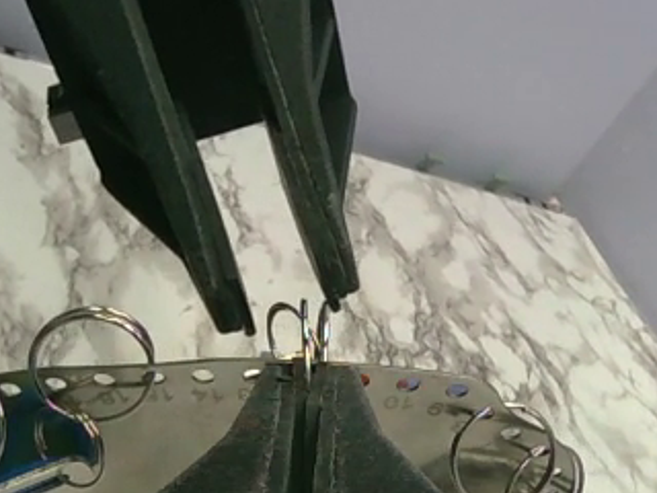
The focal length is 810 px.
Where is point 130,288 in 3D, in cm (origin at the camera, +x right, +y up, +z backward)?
(-13.2, -2.8, -54.0)

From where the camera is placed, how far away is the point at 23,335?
473 millimetres

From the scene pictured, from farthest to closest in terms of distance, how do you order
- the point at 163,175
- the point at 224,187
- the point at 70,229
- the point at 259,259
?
the point at 224,187
the point at 259,259
the point at 70,229
the point at 163,175

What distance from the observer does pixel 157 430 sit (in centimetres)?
16.2

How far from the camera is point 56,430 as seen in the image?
16.8 centimetres

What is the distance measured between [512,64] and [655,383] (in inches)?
14.59

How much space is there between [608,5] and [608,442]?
1.549 feet

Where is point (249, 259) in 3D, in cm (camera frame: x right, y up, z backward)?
(-6.0, -1.1, -62.3)

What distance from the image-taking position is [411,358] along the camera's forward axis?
62.5 centimetres

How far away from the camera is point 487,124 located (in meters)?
0.933

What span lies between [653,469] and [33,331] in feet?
1.670

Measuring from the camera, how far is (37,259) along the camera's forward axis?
0.522 metres

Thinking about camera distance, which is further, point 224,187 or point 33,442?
point 224,187

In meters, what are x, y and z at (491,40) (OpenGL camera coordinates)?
(0.173, 0.218, -0.857)

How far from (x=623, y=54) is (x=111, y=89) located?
866mm

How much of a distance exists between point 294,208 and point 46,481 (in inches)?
3.08

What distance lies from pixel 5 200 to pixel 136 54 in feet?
1.417

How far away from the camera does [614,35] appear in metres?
0.893

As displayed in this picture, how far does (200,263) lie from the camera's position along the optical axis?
0.151 metres

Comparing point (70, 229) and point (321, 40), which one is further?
point (70, 229)

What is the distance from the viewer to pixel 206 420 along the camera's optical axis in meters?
0.157

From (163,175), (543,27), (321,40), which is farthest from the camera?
(543,27)

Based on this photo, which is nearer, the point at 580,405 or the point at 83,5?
the point at 83,5
